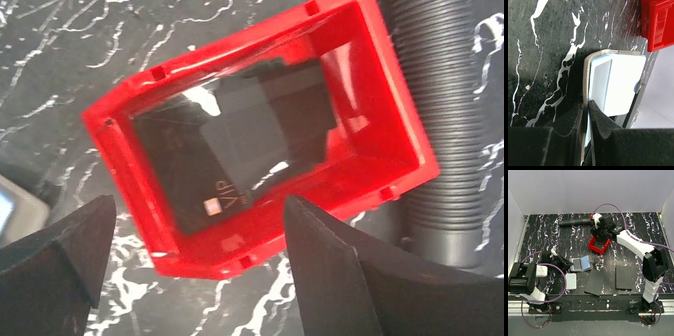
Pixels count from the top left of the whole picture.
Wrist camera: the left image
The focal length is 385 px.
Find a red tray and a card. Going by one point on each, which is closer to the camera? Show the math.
Red tray: pixel (393, 116), depth ≈ 22.1 cm
Card: pixel (225, 151), depth ≈ 27.0 cm
Depths: 22.1 < 27.0
Closer: red tray
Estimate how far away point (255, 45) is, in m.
0.206
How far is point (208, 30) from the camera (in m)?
0.277
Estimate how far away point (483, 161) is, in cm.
30.5
